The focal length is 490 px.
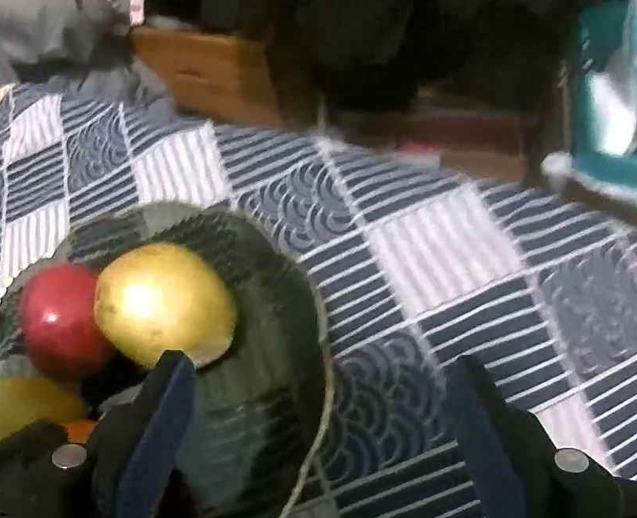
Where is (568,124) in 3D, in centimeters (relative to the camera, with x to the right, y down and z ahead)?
(24.5, -12.9, 41.7)

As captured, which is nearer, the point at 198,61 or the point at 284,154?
the point at 284,154

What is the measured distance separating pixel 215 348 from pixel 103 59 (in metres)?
0.758

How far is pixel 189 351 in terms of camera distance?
0.244m

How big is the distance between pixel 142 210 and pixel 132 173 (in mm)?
80

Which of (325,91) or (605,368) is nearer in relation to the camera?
(605,368)

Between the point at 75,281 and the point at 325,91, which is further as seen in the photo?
the point at 325,91

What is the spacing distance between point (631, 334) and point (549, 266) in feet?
0.223

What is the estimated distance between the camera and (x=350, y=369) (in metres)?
0.255

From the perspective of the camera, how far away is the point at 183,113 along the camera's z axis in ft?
3.049

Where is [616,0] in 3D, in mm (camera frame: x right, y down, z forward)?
(353, -301, 435)

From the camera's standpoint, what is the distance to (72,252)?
1.012ft

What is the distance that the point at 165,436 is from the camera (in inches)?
3.63

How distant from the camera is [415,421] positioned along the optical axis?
0.225 meters

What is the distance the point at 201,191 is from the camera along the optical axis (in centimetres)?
35.0

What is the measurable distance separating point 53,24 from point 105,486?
796mm

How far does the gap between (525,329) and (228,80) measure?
27.94 inches

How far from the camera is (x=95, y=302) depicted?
241 mm

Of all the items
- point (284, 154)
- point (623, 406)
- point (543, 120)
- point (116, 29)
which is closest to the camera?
point (623, 406)

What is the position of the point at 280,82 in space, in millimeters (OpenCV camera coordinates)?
(-63, -294, 774)

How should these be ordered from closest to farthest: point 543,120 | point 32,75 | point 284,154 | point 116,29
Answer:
point 284,154
point 543,120
point 32,75
point 116,29

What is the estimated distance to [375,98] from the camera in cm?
76.0

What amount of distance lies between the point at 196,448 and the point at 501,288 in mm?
193
